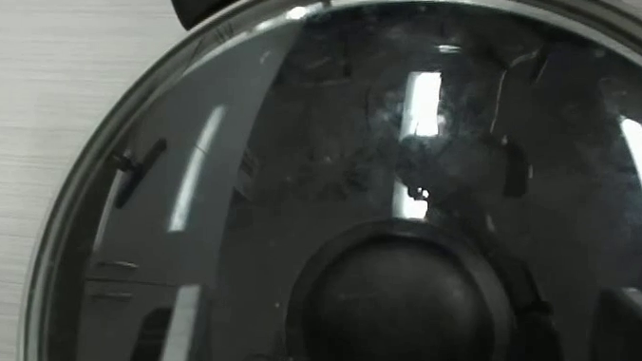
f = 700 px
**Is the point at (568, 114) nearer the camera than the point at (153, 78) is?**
yep

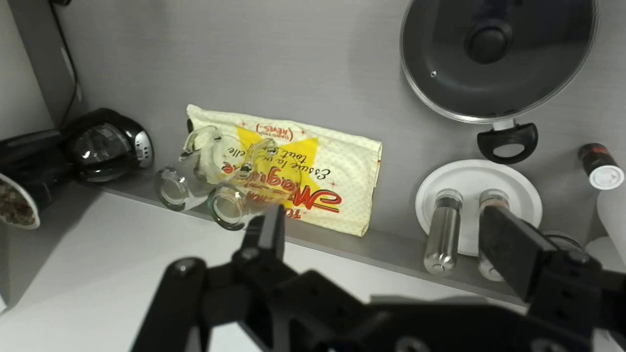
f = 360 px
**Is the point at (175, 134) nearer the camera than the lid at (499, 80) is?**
nope

